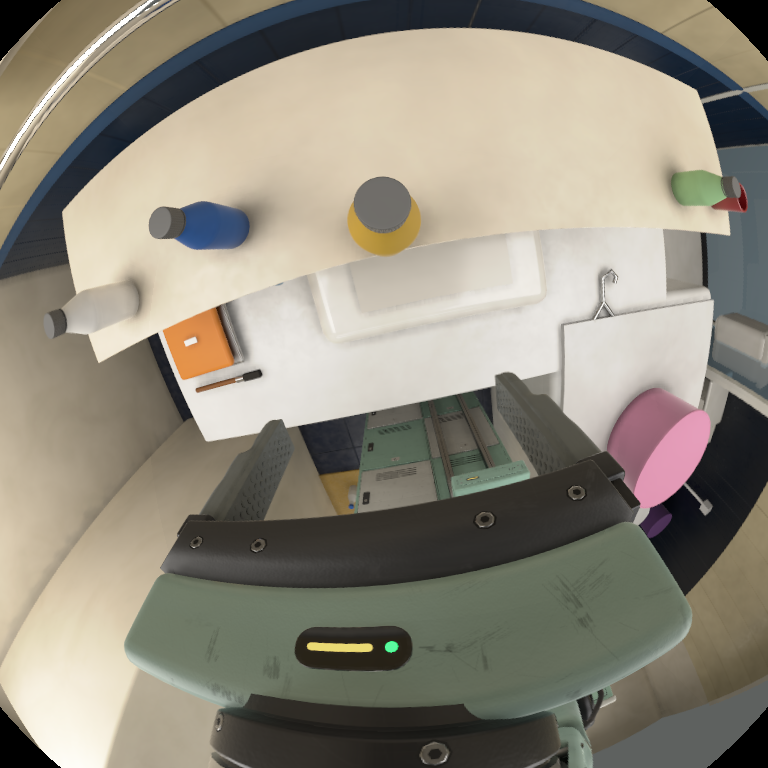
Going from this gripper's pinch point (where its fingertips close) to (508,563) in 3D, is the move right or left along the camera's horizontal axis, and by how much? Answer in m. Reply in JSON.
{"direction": "right", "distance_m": 0.020}

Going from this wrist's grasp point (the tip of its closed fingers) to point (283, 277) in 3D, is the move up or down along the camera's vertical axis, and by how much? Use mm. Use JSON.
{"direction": "up", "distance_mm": 162}

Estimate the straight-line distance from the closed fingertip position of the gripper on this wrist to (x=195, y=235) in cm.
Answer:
28.7

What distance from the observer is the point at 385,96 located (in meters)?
0.28

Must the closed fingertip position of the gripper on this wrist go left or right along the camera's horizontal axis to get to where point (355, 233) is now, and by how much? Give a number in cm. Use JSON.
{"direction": "left", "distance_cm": 2.5}

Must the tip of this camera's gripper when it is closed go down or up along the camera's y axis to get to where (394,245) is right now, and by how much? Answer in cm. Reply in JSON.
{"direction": "up", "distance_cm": 12.6}

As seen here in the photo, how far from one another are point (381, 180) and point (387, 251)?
84 millimetres

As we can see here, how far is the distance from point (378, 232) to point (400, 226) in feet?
0.05

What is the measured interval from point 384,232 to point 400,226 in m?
0.01

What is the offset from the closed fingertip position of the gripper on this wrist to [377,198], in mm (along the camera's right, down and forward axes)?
(-6, -126, 5)

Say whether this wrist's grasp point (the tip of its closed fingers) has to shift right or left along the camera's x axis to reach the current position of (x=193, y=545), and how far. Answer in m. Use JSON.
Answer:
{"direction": "left", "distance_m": 0.052}

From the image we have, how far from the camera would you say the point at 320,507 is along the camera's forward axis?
1.98 meters

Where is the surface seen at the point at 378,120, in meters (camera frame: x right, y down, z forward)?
(-0.007, -0.348, 0.293)

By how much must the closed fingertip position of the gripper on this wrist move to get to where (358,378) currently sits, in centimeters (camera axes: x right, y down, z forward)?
(-7.7, -3.2, 73.4)

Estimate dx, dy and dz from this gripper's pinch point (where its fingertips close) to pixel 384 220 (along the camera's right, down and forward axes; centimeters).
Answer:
(-0.2, -11.3, 1.0)

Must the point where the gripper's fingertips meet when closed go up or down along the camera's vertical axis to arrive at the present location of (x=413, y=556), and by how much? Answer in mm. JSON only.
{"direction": "down", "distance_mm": 17}

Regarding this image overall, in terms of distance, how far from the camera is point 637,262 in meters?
0.70

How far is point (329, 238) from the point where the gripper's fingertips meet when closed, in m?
0.30

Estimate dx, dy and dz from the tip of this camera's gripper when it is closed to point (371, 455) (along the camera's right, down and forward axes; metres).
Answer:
(-0.052, 0.269, 1.031)

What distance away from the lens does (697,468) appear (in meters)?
1.69
